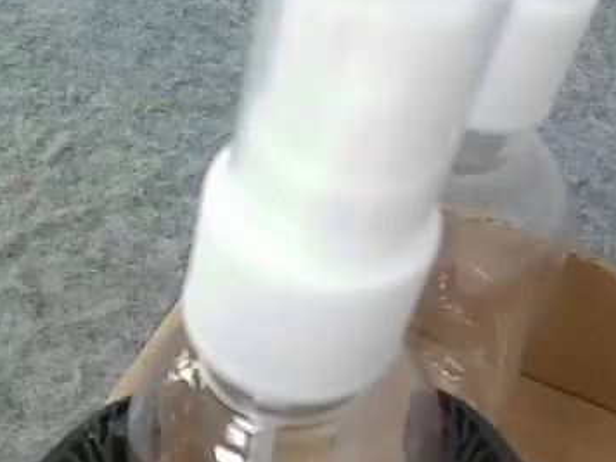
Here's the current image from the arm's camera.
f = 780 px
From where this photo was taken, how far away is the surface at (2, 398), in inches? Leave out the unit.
7.7
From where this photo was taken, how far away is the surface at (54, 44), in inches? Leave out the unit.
10.8
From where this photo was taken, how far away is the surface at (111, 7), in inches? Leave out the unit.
11.2
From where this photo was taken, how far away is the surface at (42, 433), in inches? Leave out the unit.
7.5
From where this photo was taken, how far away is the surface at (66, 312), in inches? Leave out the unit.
8.3
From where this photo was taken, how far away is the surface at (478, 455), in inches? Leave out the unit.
4.3
